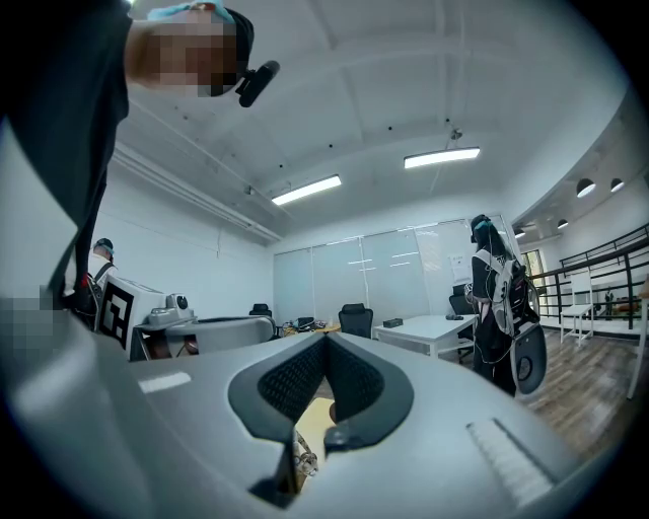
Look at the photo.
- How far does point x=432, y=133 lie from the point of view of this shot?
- Close to 1.76 metres.
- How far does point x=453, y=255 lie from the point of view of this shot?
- Close to 2.22 metres.
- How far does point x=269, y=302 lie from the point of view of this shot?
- Close to 3.39 metres.
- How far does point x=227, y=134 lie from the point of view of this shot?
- Close to 1.84 metres.
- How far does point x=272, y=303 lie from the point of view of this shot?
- Close to 3.43 metres.
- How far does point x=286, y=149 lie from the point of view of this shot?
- Close to 2.34 metres.
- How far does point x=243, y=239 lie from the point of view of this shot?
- 3.15 metres from the camera.
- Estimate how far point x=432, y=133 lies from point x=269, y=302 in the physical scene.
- My estimate is 4.61 metres.
